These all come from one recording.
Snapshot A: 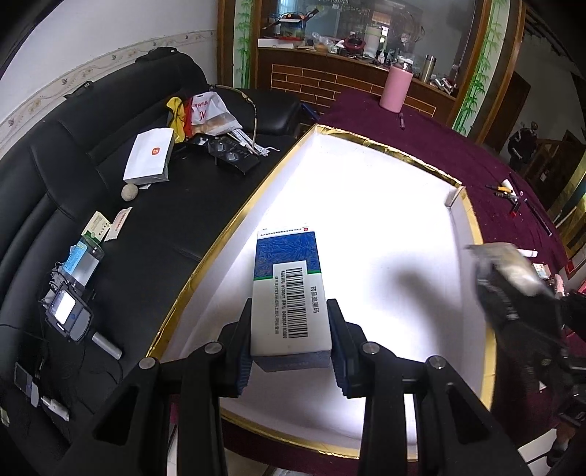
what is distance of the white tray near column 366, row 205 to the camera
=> ~23.9 centimetres
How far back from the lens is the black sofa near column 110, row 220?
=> ~59.8 centimetres
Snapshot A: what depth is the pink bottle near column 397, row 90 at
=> ~46.4 centimetres
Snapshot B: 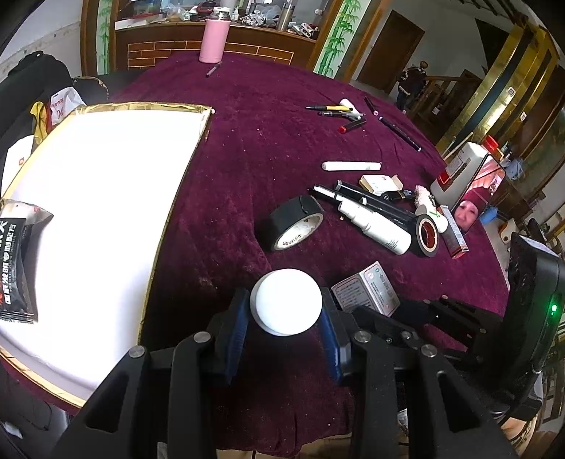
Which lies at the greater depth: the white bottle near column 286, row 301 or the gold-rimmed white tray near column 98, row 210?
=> The gold-rimmed white tray
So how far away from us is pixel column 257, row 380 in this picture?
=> ~13.7 centimetres
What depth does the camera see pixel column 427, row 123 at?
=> ~259.0 centimetres
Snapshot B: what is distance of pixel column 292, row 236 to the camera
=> ~21.7 centimetres
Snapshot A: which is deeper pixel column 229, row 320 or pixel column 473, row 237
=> Pixel column 473, row 237
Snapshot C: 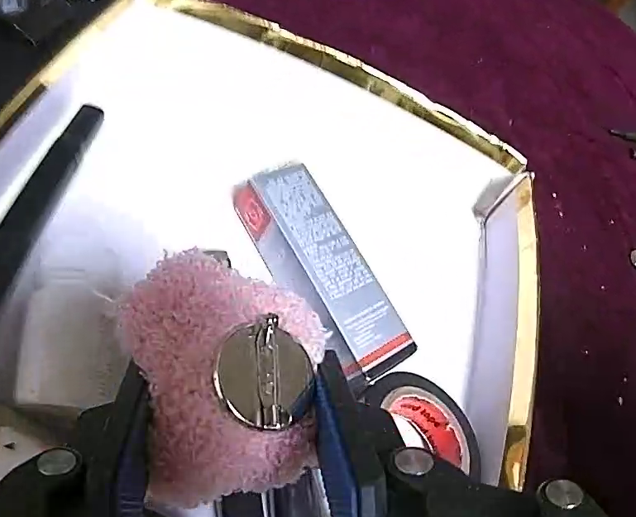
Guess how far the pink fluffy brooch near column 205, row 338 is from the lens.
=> ~10.1 centimetres
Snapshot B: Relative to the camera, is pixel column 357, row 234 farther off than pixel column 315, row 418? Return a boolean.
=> True
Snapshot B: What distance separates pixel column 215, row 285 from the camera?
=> ~17.2 centimetres
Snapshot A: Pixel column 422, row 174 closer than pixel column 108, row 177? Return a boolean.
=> True
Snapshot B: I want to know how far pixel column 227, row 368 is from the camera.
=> ~6.6 centimetres
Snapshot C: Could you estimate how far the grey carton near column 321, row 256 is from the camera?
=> ~19.4 centimetres
